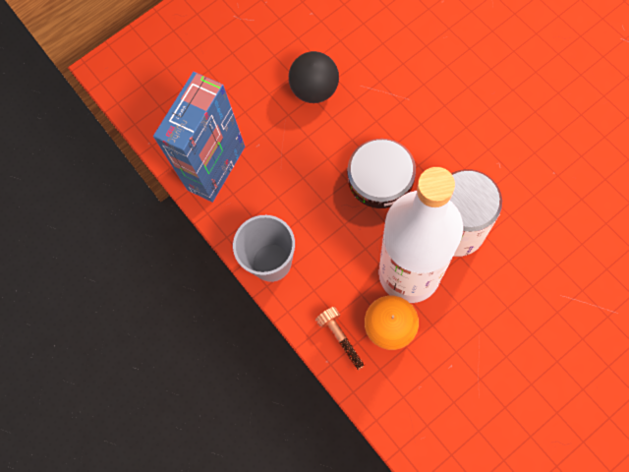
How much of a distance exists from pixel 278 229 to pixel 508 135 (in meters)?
0.330

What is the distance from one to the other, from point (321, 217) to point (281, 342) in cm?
72.2

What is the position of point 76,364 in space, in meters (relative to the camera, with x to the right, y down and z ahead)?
(-0.533, 0.287, 1.580)

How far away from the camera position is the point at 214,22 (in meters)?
0.995

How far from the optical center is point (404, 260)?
2.273 ft

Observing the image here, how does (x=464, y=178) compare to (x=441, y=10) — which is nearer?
(x=464, y=178)

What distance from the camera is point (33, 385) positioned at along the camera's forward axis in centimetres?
157.1

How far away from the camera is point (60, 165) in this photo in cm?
172.6

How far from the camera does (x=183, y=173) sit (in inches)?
33.44

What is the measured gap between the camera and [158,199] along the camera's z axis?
1665 mm

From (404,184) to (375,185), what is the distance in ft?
0.115

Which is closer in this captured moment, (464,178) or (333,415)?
(464,178)

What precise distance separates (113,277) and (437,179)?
1.200m

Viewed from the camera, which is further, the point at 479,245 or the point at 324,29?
the point at 324,29

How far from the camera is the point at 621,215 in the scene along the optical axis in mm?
880

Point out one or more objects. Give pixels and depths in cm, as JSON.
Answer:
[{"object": "bottle", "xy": [421, 237], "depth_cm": 65.6}, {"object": "can", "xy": [380, 172], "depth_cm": 87.7}, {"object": "bolt", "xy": [339, 334], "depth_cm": 83.5}, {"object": "ball", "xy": [314, 77], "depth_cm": 89.0}]

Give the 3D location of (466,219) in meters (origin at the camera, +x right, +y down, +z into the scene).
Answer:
(0.166, -0.018, 0.775)

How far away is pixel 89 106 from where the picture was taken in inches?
48.26
